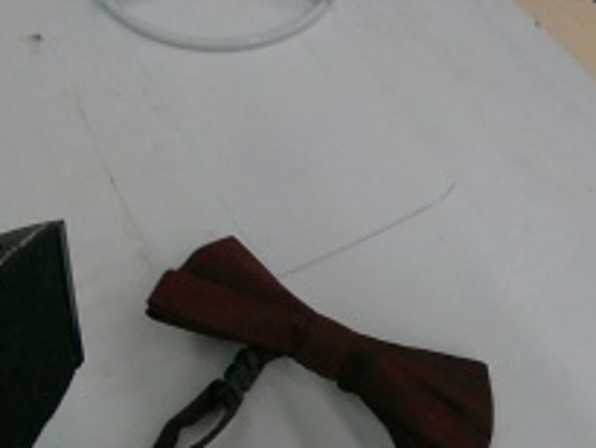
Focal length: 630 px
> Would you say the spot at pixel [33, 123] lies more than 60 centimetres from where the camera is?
No
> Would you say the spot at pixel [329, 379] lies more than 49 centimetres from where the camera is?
No
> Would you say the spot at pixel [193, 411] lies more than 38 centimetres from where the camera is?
No
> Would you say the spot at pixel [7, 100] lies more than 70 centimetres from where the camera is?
No
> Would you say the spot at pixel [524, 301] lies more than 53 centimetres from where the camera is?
No
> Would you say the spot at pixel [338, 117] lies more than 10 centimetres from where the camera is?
Yes
